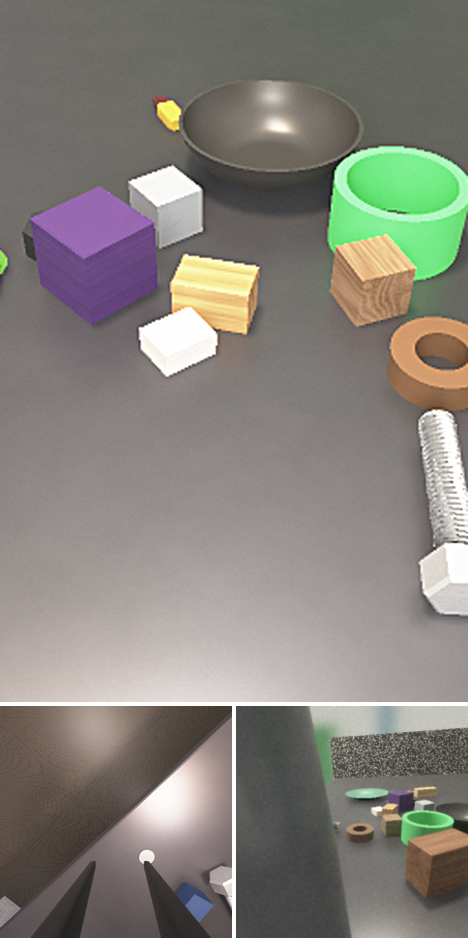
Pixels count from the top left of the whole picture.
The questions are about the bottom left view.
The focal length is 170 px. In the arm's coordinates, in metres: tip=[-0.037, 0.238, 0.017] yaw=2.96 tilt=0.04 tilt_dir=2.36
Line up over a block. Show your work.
Block: at (194, 901)
Going straight down, the gripper lands at: (116, 829)
Gap right in the picture ≈ 0.095 m
Gap up in the picture ≈ -0.086 m
Picture right, in the arm's axes = (cos(yaw), sin(yaw)) = (cos(2.96), sin(2.96)) = (-0.984, 0.181)
Picture up, in the arm's axes = (-sin(yaw), cos(yaw)) = (-0.181, -0.984)
Move = gap right * picture right + gap up * picture up = 0.095 * (-0.984, 0.181) + (-0.086) * (-0.181, -0.984) = (-0.078, 0.102) m
New position = tip + move = (-0.037, 0.238) + (-0.078, 0.102) = (-0.115, 0.340) m
Length of the move = sqrt((-0.078)^2 + 0.102^2) = 0.128 m
Lined up to begin with (within 0.02 m)? 0.128 >= 0.02, so no
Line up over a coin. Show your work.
Coin: at (146, 856)
Going straight down, the gripper lands at: (116, 829)
Gap right in the picture ≈ 0.038 m
Gap up in the picture ≈ -0.037 m
Picture right, in the arm's axes = (cos(yaw), sin(yaw)) = (cos(2.96), sin(2.96)) = (-0.984, 0.181)
Picture up, in the arm's axes = (-sin(yaw), cos(yaw)) = (-0.181, -0.984)
Move = gap right * picture right + gap up * picture up = 0.038 * (-0.984, 0.181) + (-0.037) * (-0.181, -0.984) = (-0.031, 0.043) m
New position = tip + move = (-0.037, 0.238) + (-0.031, 0.043) = (-0.068, 0.281) m
Length of the move = sqrt((-0.031)^2 + 0.043^2) = 0.053 m
Lined up to begin with (within 0.02 m)? 0.053 >= 0.02, so no
